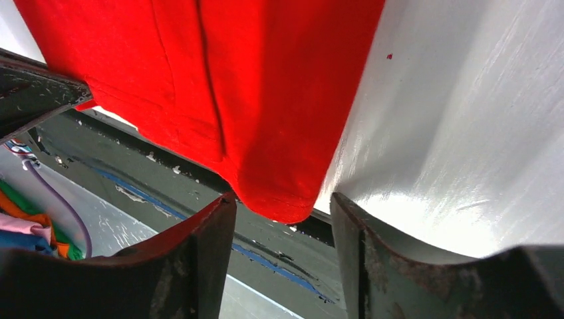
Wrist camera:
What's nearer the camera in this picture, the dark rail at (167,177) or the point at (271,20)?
The point at (271,20).
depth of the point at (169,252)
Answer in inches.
Approx. 2.9 inches.
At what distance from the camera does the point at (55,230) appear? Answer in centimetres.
Approx. 65.4 centimetres.
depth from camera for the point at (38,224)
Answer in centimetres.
Approx. 60.5 centimetres.
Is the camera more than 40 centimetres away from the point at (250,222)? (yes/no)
No.
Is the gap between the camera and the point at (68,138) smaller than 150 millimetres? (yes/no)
No.
